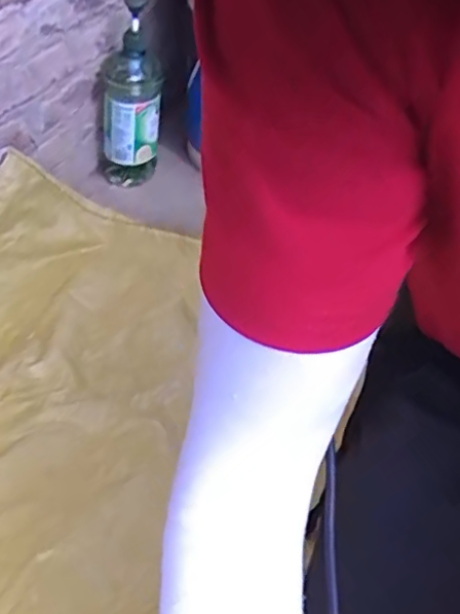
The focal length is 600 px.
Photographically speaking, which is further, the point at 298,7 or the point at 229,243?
the point at 229,243

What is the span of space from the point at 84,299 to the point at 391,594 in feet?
1.873

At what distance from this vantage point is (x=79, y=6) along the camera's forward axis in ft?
2.935

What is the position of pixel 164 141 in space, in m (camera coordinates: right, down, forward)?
(-0.116, -0.281, 1.086)

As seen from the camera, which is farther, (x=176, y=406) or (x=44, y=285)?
(x=44, y=285)

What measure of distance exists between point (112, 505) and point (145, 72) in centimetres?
69.0

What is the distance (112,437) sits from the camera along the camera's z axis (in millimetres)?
664

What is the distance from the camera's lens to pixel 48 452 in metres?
0.636

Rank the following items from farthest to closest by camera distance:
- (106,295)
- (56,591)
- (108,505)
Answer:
(106,295)
(108,505)
(56,591)

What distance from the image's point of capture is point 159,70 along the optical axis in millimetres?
1017

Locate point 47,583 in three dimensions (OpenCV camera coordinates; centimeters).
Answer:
(-17.2, 26.1, 53.2)

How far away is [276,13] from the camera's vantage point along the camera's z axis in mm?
189

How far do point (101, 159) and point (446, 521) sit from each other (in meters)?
0.880

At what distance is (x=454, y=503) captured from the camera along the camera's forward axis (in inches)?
15.26

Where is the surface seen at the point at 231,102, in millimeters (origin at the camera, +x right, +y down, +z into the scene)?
(0, -66, 210)

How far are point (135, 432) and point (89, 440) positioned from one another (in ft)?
0.171

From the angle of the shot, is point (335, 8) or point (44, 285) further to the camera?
point (44, 285)

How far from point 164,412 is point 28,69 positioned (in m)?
0.490

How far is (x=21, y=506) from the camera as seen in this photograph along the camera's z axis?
0.588 metres

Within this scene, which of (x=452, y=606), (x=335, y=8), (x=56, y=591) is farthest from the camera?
(x=56, y=591)

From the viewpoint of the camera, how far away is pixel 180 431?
68.0cm

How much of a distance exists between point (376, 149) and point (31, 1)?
29.14 inches

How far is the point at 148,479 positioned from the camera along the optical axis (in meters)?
0.626
